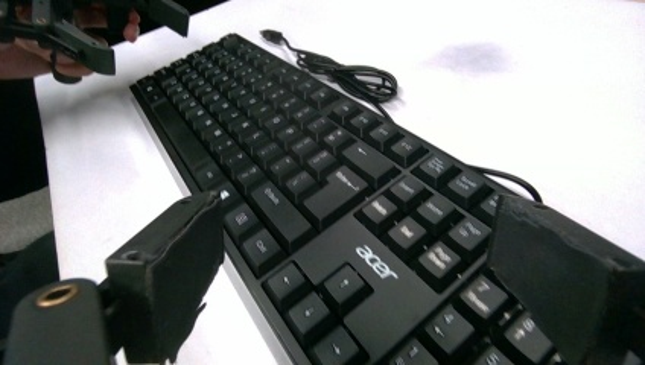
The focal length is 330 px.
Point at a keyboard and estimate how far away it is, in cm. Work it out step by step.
Position in the image: (359, 210)
Endpoints: (245, 282), (456, 158)
Span in pixels = √((456 − 245)² + (282 − 158)²) = 245 px
Physical span ≈ 12.8 cm
Distance = focal length × physical span / span in pixels = 330 × 12.8 / 245 = 17.2 cm
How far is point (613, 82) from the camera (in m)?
0.225
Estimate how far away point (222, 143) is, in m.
0.232
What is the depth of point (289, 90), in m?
0.270
